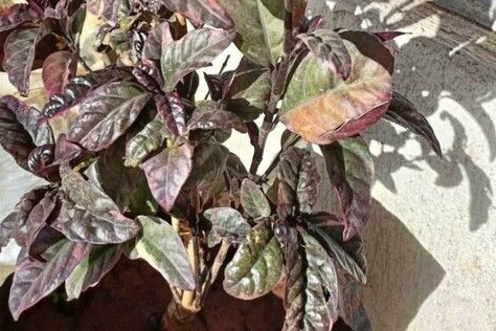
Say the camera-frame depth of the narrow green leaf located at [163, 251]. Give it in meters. The estimated depth of the narrow green leaf located at [163, 251] from the camera is 1.215 m.
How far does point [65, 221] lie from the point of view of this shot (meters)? The z-distance from the camera to point [65, 221] is 1.189 m.
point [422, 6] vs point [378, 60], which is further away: Comparing point [378, 60] and point [422, 6], the more distant object is point [422, 6].
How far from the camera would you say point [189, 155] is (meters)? From the viewpoint of this photo, point [189, 155] is 1.123 m away.
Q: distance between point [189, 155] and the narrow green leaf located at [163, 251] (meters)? Straight-line distance, point [189, 155] to the narrow green leaf located at [163, 251]: 0.151 m.
